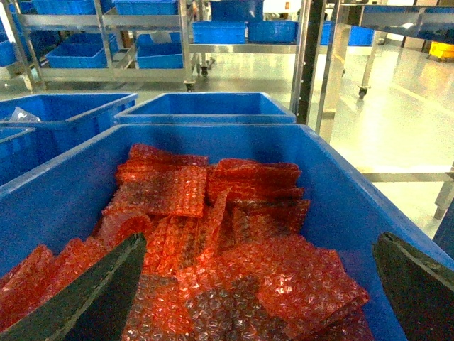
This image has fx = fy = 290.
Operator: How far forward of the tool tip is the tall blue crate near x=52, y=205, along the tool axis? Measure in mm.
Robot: 176 millimeters from the fingertips.
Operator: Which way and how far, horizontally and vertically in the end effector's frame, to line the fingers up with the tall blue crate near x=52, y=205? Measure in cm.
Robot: Move 20.9 centimeters left and 11.3 centimeters down.
